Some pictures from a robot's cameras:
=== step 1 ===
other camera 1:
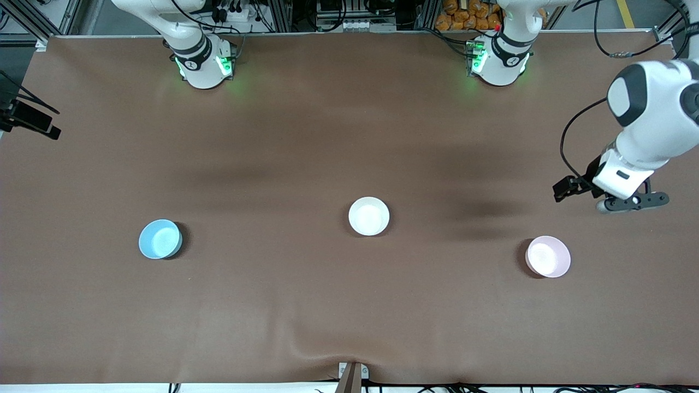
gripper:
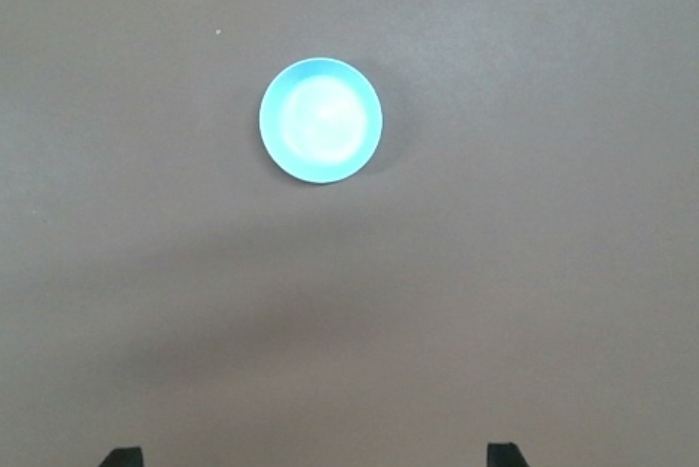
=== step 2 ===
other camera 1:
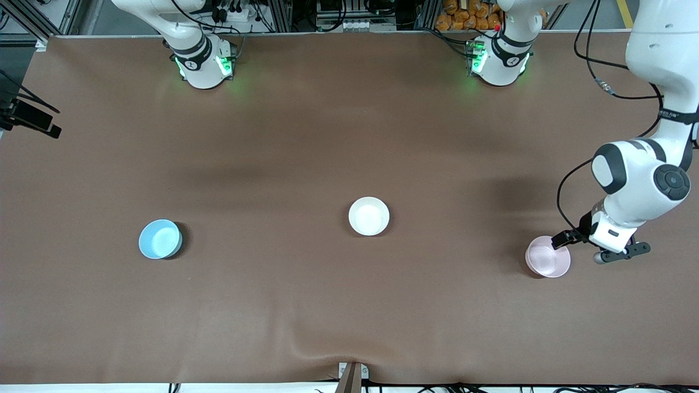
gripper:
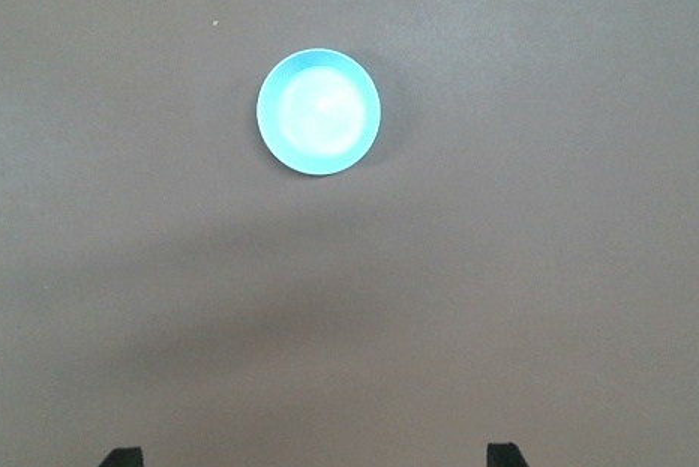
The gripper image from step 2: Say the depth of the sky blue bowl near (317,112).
Close to 0.599 meters.
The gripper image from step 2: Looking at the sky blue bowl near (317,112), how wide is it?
The sky blue bowl near (317,112): about 0.123 meters.
